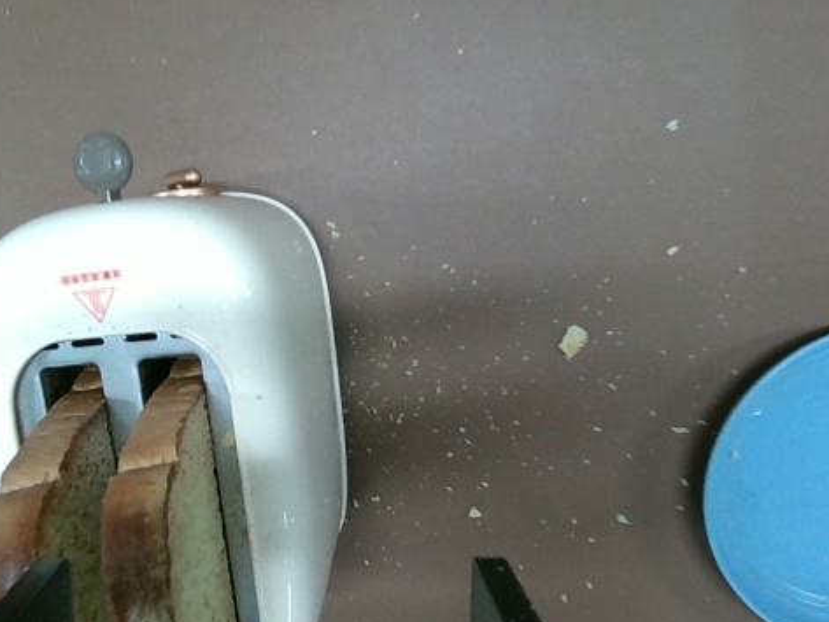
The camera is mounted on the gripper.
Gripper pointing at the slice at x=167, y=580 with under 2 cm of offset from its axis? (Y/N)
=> N.
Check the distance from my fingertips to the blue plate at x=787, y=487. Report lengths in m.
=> Straight-line range from the fingertips to the blue plate at x=787, y=487: 0.368 m.
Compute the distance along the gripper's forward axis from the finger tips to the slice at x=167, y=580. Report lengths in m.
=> The gripper's remaining advance to be level with the slice at x=167, y=580 is 0.027 m.
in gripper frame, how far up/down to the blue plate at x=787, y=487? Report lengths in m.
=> In gripper coordinates, the vertical correction needed to align with the blue plate at x=787, y=487 is 0.058 m down.
